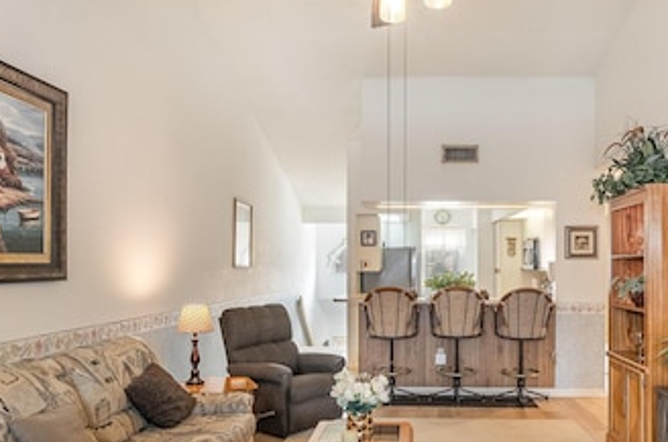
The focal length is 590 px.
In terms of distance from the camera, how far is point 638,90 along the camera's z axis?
498 cm

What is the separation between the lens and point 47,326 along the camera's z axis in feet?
11.0

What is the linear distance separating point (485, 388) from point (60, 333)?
13.7 feet

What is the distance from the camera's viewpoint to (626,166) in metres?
4.06

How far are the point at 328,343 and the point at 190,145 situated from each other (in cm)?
562

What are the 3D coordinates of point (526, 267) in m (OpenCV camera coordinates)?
(2.44, 0.60, 7.17)

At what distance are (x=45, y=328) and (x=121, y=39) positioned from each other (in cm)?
197

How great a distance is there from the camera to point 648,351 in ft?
11.2

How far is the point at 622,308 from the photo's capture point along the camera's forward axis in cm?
402

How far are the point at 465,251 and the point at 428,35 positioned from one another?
313cm

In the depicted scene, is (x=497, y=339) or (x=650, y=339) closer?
(x=650, y=339)

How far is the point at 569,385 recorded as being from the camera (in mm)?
5872

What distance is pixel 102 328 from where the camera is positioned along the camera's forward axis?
12.7ft

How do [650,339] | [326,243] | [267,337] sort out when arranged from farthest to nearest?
[326,243] → [267,337] → [650,339]

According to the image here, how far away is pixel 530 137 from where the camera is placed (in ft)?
20.8

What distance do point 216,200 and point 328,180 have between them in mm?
3552

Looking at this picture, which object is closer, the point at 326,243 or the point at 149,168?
the point at 149,168

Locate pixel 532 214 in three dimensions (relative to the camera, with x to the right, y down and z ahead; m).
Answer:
(2.50, -0.07, 7.16)

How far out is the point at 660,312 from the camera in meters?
3.41

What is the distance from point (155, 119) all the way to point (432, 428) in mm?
3280

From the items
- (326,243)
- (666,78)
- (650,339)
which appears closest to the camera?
(650,339)

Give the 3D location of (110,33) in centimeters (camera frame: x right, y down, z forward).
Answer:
(-140, -118, 406)
